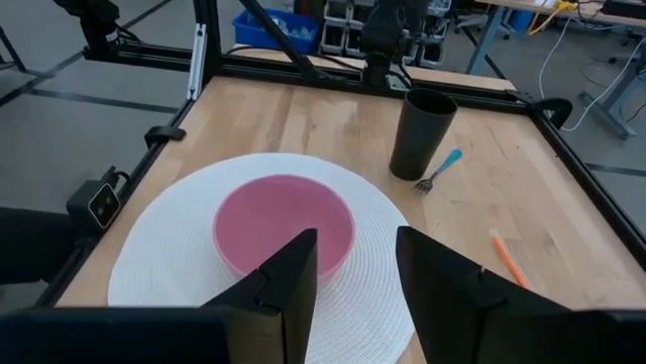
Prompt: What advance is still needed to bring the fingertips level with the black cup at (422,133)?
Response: 36.5 cm

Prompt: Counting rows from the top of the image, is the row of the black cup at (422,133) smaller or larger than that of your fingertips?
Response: Smaller

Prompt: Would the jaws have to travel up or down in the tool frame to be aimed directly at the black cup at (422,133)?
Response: Down

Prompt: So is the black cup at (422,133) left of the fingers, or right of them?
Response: Right

